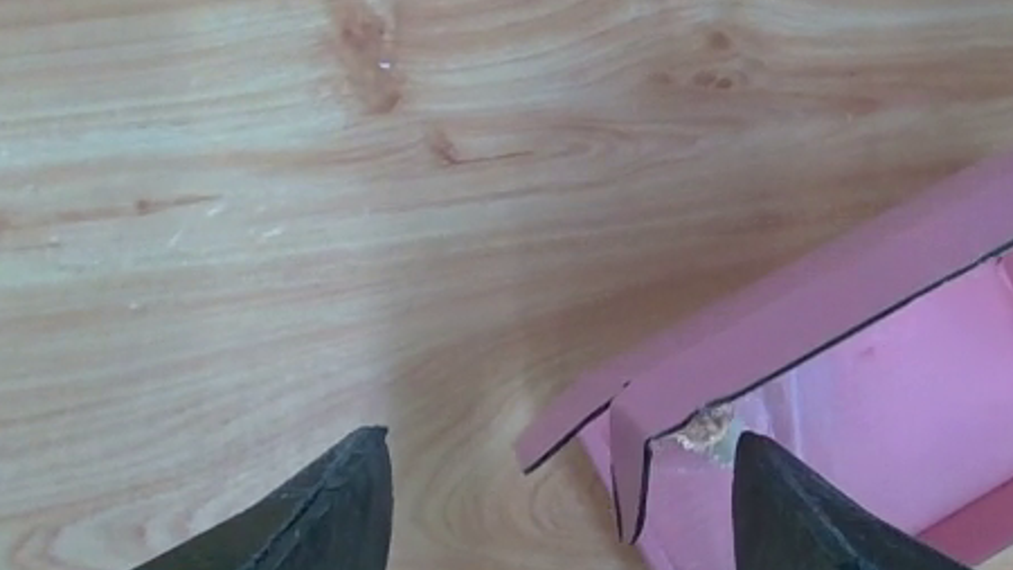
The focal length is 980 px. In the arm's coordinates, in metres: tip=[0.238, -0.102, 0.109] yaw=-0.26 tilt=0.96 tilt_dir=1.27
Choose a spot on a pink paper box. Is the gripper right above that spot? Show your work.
Pink paper box: at (912, 352)
Spot straight below the gripper: (532, 430)
Gap right in the picture: about 0.102 m
Gap up in the picture: about 0.022 m
Picture right, in the arm's axes = (cos(yaw), sin(yaw)) = (cos(-0.26), sin(-0.26)) = (0.966, -0.257)
Picture up, in the arm's axes = (-sin(yaw), cos(yaw)) = (0.257, 0.966)
Move = gap right * picture right + gap up * picture up = 0.102 * (0.966, -0.257) + 0.022 * (0.257, 0.966) = (0.104, -0.005) m
New position = tip + move = (0.238, -0.102) + (0.104, -0.005) = (0.342, -0.107) m
Distance to move = sqrt(0.104^2 + (-0.005)^2) = 0.104 m
Lined up (within 0.02 m)? 0.104 >= 0.02, so no
